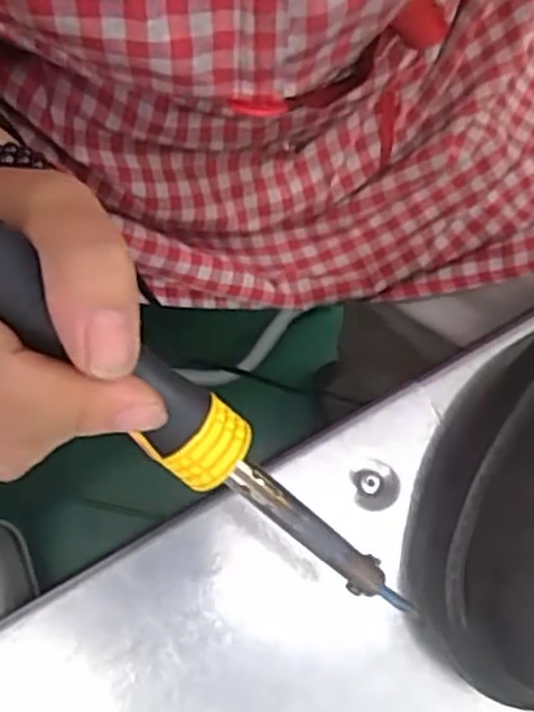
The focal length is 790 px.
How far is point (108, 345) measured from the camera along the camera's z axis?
179 mm

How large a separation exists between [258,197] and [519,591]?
29.4 cm

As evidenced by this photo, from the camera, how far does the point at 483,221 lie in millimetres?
539

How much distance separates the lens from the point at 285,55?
29.0 centimetres

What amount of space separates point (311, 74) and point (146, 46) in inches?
2.94

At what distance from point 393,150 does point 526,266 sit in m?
0.130

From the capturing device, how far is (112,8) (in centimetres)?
25.9

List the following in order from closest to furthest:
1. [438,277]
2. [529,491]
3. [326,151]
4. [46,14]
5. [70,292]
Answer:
[70,292], [46,14], [529,491], [326,151], [438,277]

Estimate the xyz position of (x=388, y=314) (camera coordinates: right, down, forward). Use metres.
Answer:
(0.095, -0.034, 0.643)

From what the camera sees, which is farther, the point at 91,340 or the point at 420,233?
the point at 420,233

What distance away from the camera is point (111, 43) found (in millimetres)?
271

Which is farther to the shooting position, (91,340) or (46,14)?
(46,14)

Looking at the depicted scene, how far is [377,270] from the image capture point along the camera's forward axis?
1.754 ft

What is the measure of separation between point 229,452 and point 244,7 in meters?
0.158

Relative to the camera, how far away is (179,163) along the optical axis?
460mm

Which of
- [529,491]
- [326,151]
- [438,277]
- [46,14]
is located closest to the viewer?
[46,14]

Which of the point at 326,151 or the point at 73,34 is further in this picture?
the point at 326,151

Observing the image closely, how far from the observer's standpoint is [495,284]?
566 mm

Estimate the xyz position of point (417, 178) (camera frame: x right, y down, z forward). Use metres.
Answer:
(0.092, -0.112, 0.506)

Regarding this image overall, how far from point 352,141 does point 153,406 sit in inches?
13.95

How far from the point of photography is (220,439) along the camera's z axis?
0.691ft

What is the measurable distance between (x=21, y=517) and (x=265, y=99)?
877 mm

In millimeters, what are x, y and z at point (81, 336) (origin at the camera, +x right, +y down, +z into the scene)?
(-43, -5, 176)
